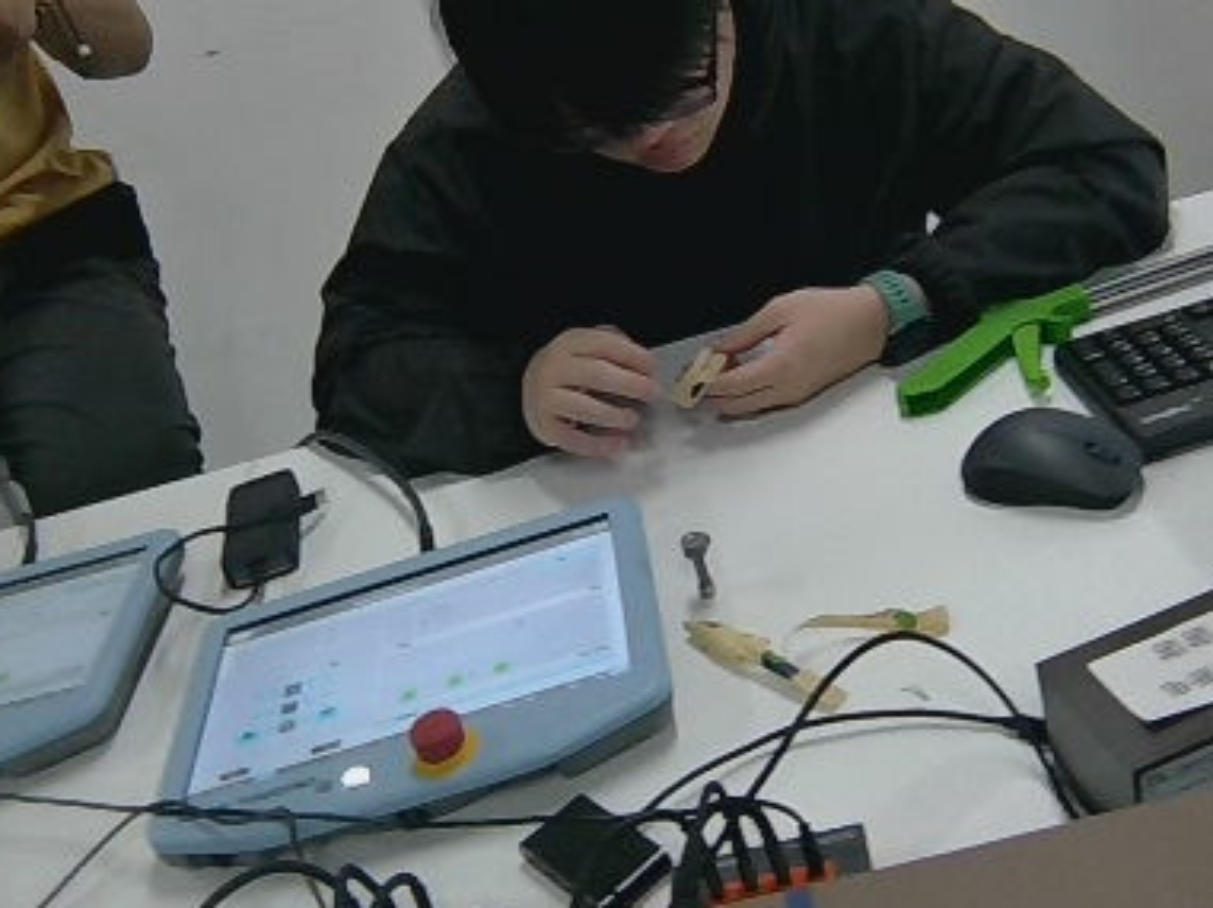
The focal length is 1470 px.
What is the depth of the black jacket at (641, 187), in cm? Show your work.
Real size ≈ 60.6 cm
Opposite edges: (331, 274), (1067, 68)
Apparent size = √((1067 − 331)² + (274 − 68)²) = 764 px
Depth = focal length × real size ÷ apparent size = 1470 × 60.6 ÷ 764 = 116.6 cm
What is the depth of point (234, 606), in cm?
102.3
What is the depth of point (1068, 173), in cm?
106.8
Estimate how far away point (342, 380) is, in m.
1.18
